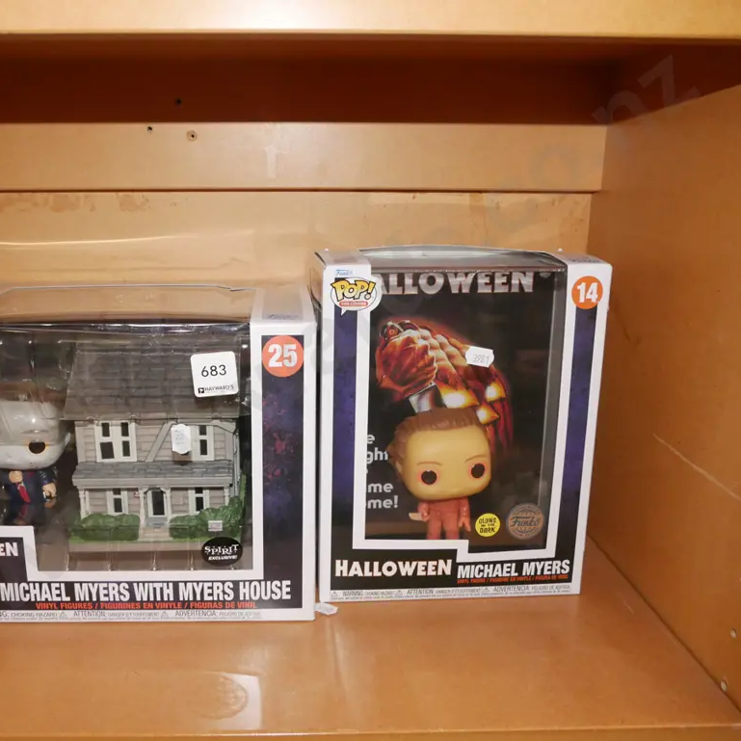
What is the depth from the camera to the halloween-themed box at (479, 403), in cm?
54.9
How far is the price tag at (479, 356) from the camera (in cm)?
53.5
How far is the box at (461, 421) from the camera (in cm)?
54.9
